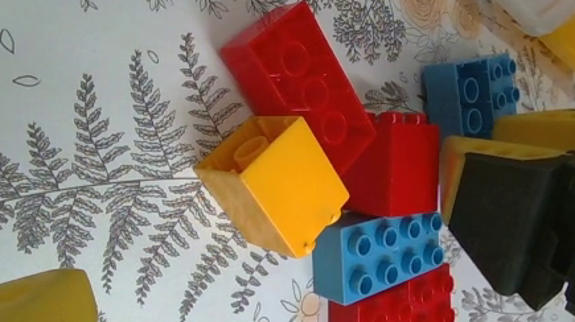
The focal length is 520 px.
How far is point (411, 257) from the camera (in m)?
0.228
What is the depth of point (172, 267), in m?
0.178
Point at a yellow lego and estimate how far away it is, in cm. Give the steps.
Position in the image: (272, 178)
Edges: (238, 130), (317, 236)
Size in pixels = √((317 - 238)² + (236 - 130)²) = 132 px
Actual size ≈ 4.7 cm
Distance from the camera = focal length × actual size / size in pixels = 520 × 4.7 / 132 = 18.5 cm
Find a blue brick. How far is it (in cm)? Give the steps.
Position in the image: (364, 255)
Edges: (377, 217), (378, 291)
Size in pixels = √((378 - 377)² + (291 - 217)²) = 74 px
Actual size ≈ 3.1 cm
Distance from the camera = focal length × actual size / size in pixels = 520 × 3.1 / 74 = 21.8 cm
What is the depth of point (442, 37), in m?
0.285
